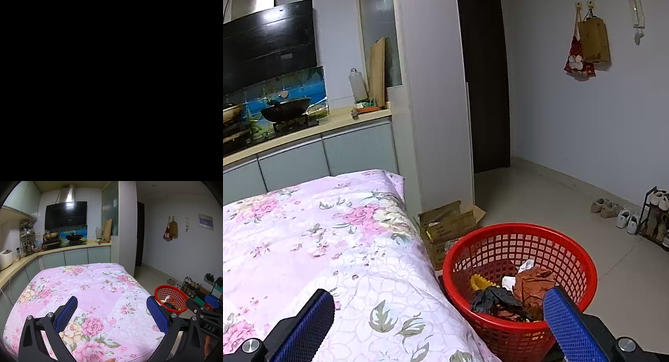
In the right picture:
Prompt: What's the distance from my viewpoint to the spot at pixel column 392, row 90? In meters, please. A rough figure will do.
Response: around 1.27m

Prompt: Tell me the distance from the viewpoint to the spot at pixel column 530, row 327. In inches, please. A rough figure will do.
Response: around 9in

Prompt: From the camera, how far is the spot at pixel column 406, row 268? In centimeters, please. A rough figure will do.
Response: around 30cm

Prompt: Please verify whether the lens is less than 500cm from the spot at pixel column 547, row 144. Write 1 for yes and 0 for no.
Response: 1

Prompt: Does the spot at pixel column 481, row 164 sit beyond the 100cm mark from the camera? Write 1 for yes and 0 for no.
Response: 1

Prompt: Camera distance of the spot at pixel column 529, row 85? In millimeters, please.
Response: around 2220mm

